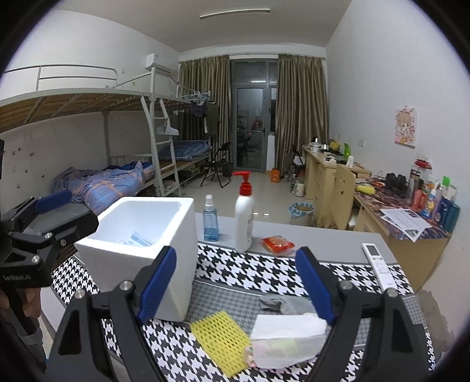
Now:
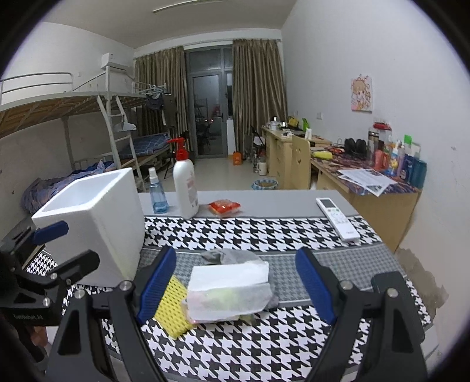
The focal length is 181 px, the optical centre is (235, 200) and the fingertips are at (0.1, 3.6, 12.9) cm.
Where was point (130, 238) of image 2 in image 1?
[187, 274]
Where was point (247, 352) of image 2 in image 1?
out of view
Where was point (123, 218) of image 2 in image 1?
[184, 256]
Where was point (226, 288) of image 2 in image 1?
[287, 338]
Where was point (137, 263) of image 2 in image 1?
[189, 298]
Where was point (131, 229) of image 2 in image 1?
[188, 265]
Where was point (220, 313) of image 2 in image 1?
[280, 361]
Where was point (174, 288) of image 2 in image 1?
[231, 331]
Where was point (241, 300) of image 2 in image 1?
[300, 350]
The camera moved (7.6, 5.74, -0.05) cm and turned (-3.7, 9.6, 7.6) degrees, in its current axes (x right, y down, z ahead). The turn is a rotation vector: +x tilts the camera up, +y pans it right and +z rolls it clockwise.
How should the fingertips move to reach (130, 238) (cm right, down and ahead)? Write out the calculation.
In image 1: (187, 274)
Lens distortion: too large to triangulate
Depth ~ 28.6 cm
Right of the camera ~ -19.2 cm
Down from the camera ~ 7.0 cm
Offset = (right, down, depth) - fingertips = (-19.2, 7.0, 28.6) - (0.1, 3.6, 12.9) = (-19.3, 3.4, 15.7) cm
Would closing now pinch that exact spot? no
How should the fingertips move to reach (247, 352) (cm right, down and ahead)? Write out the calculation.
In image 1: out of view, so can't triangulate
Depth ~ 16.3 cm
Right of the camera ~ 1.5 cm
Down from the camera ~ 18.8 cm
Offset = (right, down, depth) - fingertips = (1.5, 18.8, 16.3) - (0.1, 3.6, 12.9) = (1.4, 15.2, 3.4) cm
Would closing now pinch that exact spot? no
